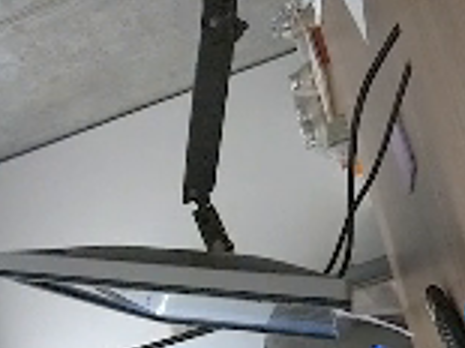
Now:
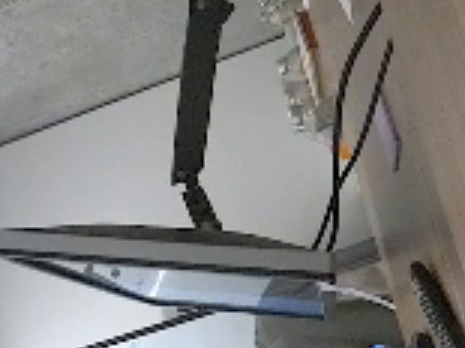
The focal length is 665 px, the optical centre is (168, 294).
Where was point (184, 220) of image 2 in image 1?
[195, 241]
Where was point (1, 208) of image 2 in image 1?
[10, 221]
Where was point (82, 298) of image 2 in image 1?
[90, 314]
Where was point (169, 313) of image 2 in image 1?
[178, 329]
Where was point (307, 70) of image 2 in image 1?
[319, 86]
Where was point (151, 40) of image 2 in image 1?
[162, 54]
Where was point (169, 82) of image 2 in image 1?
[179, 96]
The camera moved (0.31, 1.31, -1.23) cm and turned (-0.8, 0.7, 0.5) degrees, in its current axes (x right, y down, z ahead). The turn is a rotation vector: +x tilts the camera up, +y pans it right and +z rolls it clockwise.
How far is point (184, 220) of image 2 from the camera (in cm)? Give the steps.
Match in image 1: (195, 241)
Lens distortion: small, but non-square pixels can throw off triangulation
Estimated depth ≈ 232.4 cm
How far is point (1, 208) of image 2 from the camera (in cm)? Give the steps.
Match in image 1: (10, 221)
Lens distortion: small, but non-square pixels can throw off triangulation
Estimated depth ≈ 247.7 cm
